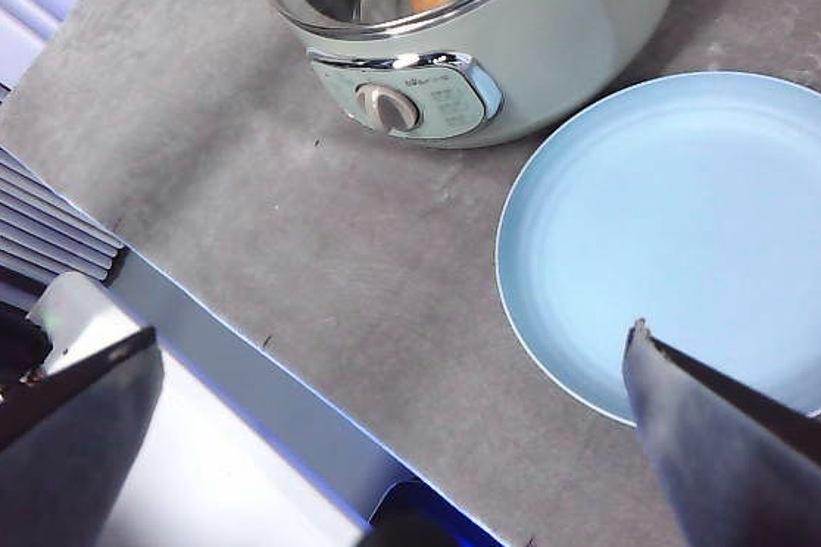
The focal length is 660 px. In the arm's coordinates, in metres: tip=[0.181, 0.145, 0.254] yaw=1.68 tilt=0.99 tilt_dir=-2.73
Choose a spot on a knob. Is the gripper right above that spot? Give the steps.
Knob: at (392, 112)
Where the gripper would land: (598, 514)
Gap right in the picture ≈ -0.071 m
Gap up in the picture ≈ 0.207 m
Picture right, in the arm's axes = (cos(yaw), sin(yaw)) = (cos(1.68), sin(1.68)) = (-0.109, 0.994)
Picture up, in the arm's axes = (-sin(yaw), cos(yaw)) = (-0.994, -0.109)
Move = gap right × picture right + gap up × picture up = -0.071 × (-0.109, 0.994) + 0.207 × (-0.994, -0.109) = (-0.198, -0.093) m
New position = tip + move = (0.181, 0.145) + (-0.198, -0.093) = (-0.017, 0.052) m
Length of the move = √((-0.198)² + (-0.093)²) = 0.219 m
Lined up (within 0.02 m)? 0.219 ≥ 0.02, so no
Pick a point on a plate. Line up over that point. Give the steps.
Plate: at (686, 205)
Where the gripper would land: (598, 514)
Gap right in the picture ≈ 0.073 m
Gap up in the picture ≈ 0.152 m
Picture right, in the arm's axes = (cos(yaw), sin(yaw)) = (cos(1.68), sin(1.68)) = (-0.109, 0.994)
Picture up, in the arm's axes = (-sin(yaw), cos(yaw)) = (-0.994, -0.109)
Move = gap right × picture right + gap up × picture up = 0.073 × (-0.109, 0.994) + 0.152 × (-0.994, -0.109) = (-0.159, 0.056) m
New position = tip + move = (0.181, 0.145) + (-0.159, 0.056) = (0.022, 0.201) m
Length of the move = √((-0.159)² + 0.056²) = 0.169 m
Already lined up (within 0.02 m)? 0.169 ≥ 0.02, so no
